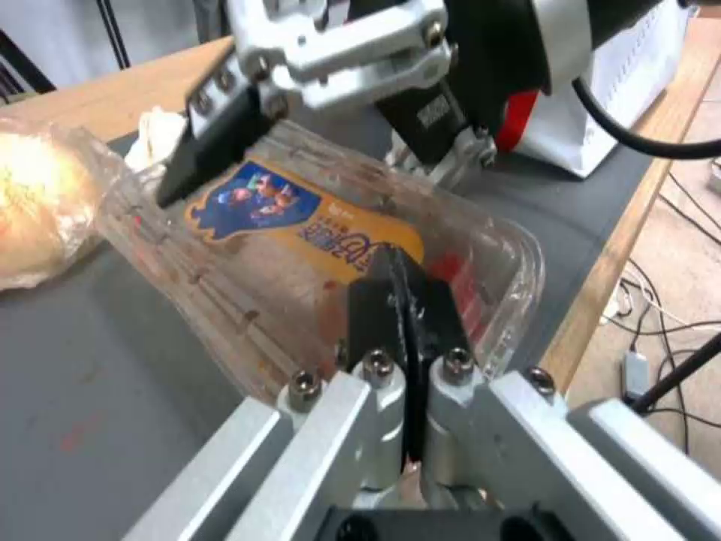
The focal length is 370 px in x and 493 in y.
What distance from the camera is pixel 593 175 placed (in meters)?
0.23

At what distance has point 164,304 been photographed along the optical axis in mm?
193

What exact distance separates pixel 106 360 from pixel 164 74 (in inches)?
17.37

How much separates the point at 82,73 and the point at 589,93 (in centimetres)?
277.6

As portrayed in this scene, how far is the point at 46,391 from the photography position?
0.525ft

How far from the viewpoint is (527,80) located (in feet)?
0.43

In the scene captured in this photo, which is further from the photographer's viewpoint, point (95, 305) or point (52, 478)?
point (95, 305)

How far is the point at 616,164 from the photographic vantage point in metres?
0.24

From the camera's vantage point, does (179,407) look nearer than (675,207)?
Yes

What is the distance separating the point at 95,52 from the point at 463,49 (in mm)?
2799

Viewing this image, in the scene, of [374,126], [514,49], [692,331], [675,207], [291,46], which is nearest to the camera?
[291,46]

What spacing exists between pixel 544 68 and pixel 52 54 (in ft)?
9.19

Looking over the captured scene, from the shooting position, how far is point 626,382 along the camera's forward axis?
102.0 cm

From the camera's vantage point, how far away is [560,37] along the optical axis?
0.375ft

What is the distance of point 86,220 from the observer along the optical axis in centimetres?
21.5

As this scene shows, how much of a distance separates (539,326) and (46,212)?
0.848ft

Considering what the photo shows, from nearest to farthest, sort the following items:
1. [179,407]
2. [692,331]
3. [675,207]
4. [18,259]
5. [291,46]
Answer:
[291,46], [179,407], [18,259], [692,331], [675,207]

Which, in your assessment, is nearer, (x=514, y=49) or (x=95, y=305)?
(x=514, y=49)

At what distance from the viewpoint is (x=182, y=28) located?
2507mm

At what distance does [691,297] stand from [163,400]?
5.230 feet

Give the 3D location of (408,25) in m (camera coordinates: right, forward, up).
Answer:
(0.013, 0.095, 0.048)

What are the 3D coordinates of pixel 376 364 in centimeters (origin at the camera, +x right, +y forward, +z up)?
(0.4, 9.3, -1.8)

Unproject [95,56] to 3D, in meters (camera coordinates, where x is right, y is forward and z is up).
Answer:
(-1.604, 2.208, 0.968)
